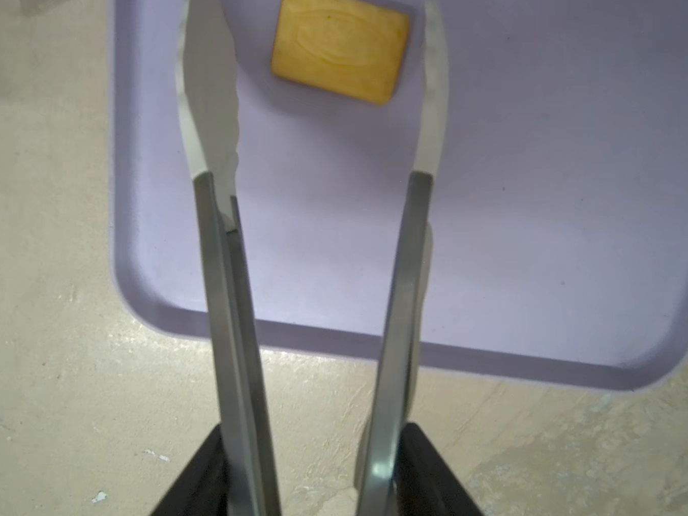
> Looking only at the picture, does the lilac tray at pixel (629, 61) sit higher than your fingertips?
yes
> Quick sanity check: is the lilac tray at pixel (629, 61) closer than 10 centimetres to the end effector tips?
no
